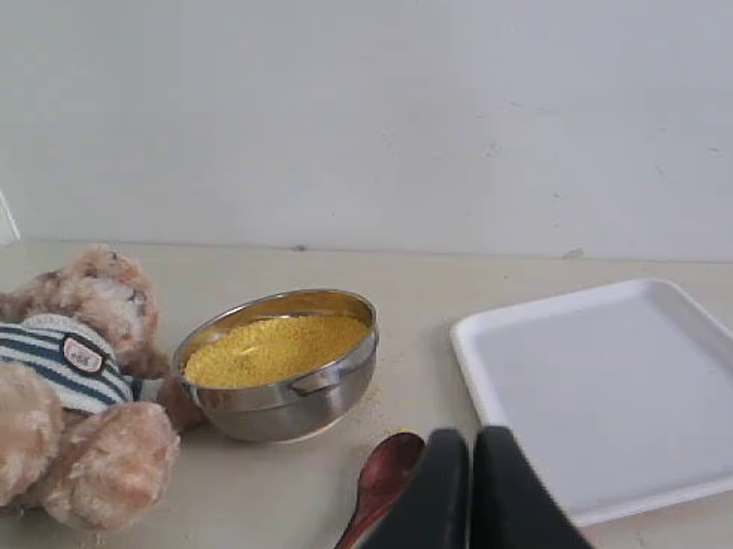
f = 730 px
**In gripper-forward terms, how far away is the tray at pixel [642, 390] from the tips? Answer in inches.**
14 in

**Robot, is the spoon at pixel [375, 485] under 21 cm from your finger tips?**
no

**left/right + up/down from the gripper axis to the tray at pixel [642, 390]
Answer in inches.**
right by 5 in, down by 7 in

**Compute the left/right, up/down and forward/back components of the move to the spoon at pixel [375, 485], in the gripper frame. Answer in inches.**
left by 2 in, down by 8 in, forward by 11 in

